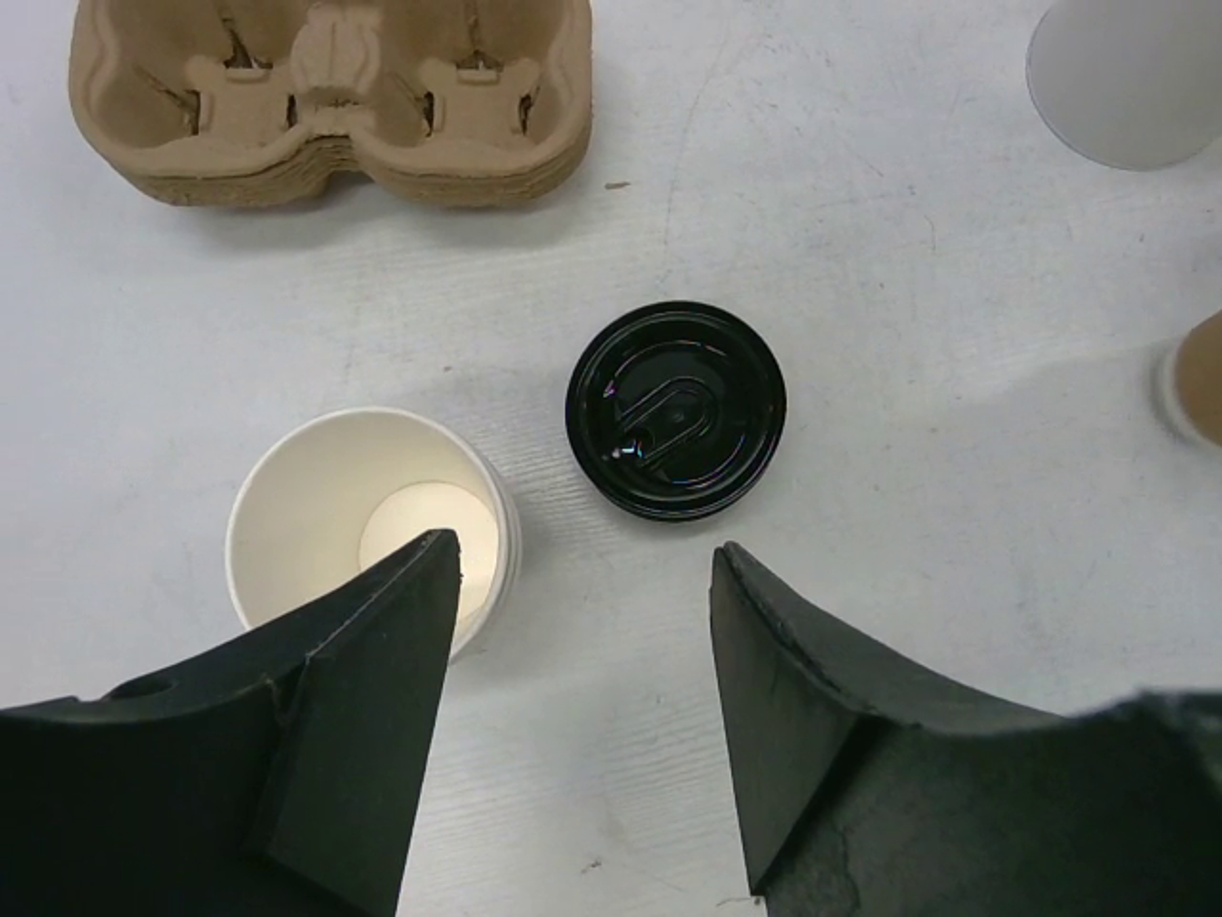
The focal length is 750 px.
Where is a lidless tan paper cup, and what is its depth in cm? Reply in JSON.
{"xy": [363, 478], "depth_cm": 28.4}
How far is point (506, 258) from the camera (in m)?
0.36
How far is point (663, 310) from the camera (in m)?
0.31
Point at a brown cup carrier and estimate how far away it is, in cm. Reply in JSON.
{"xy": [231, 104], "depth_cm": 34.6}
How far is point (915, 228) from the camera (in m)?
0.37
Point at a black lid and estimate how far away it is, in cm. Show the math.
Pixel: (676, 392)
Edges: (598, 488), (753, 332)
Span in pixels = sqrt((753 - 598)**2 + (488 - 332)**2) = 220 px
Actual span ~ 8.8 cm
Depth = focal length * actual span / span in pixels = 750 * 8.8 / 220 = 30.0 cm
